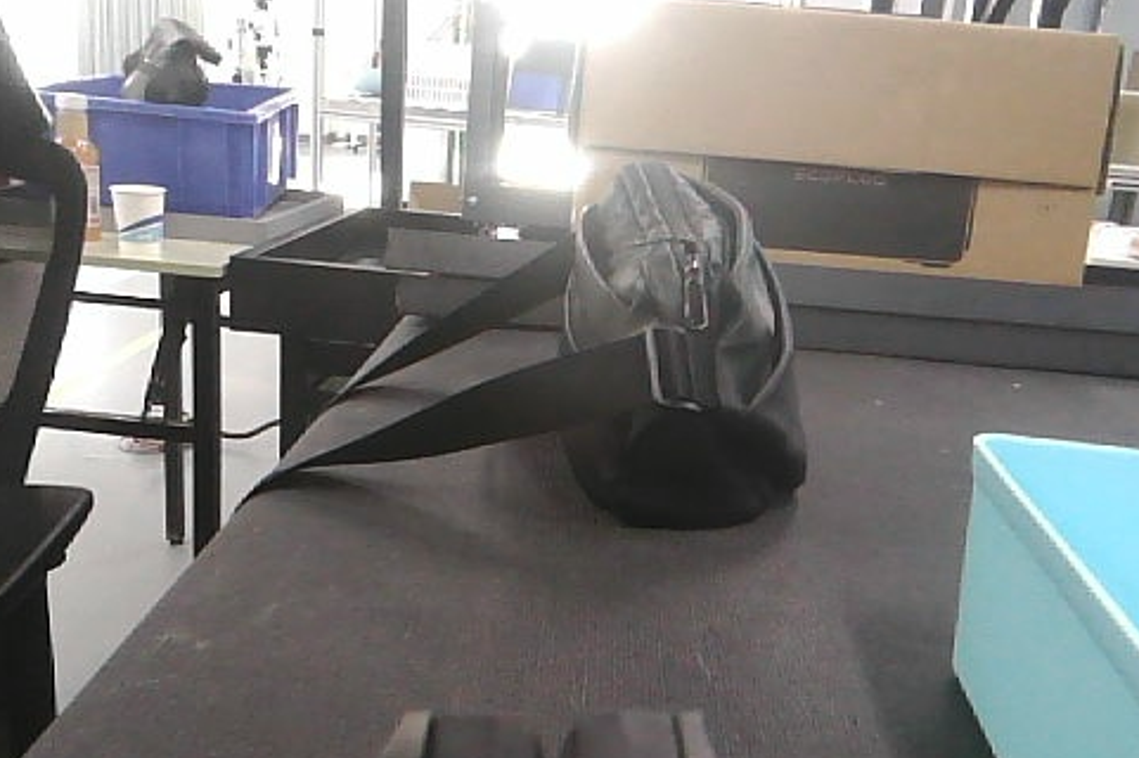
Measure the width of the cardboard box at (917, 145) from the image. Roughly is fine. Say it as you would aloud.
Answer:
twenty-two centimetres
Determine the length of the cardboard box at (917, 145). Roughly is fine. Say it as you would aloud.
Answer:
forty-nine centimetres
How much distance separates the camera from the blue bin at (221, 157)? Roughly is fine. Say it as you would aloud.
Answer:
one hundred eighty-six centimetres
